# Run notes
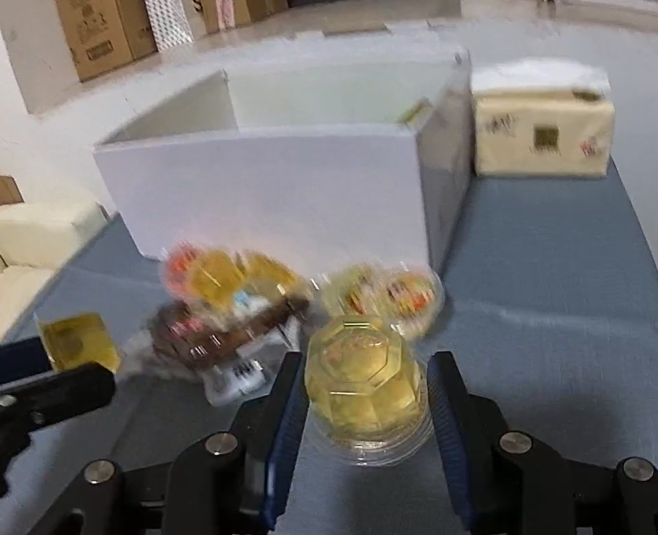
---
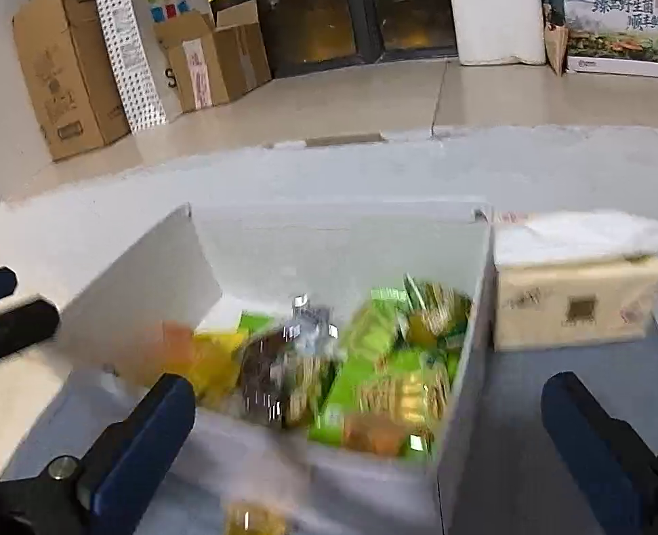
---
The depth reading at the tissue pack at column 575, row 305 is 265 mm.
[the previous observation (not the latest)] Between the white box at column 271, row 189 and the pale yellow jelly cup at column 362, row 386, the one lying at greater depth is the white box.
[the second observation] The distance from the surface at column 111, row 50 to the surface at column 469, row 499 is 952 mm.
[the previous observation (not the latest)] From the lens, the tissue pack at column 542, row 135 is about 325 mm away.
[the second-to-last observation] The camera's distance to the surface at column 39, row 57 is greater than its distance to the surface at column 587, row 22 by 361 mm.
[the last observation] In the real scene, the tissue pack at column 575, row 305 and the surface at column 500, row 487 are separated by 141 mm, point to point.
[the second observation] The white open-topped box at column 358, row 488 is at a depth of 148 mm.
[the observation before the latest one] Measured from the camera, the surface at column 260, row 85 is 439 mm away.
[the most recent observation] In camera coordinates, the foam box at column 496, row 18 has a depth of 591 mm.
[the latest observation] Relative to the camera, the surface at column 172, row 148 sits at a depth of 579 mm.
